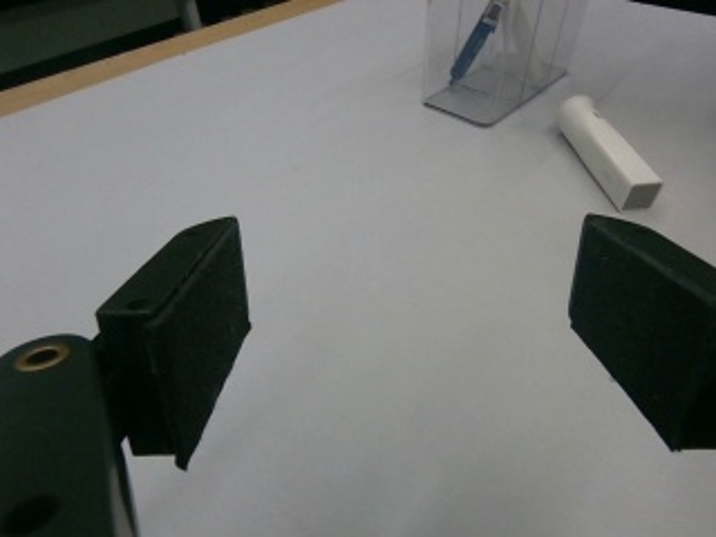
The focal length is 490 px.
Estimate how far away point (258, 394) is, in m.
0.192
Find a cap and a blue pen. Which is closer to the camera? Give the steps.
Cap: pixel (609, 148), depth ≈ 27.6 cm
Blue pen: pixel (475, 41), depth ≈ 30.3 cm
Depths: 27.6 < 30.3
Answer: cap
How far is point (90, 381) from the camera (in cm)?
6.5
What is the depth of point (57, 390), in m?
0.064
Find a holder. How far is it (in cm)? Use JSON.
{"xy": [500, 57], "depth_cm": 30.1}
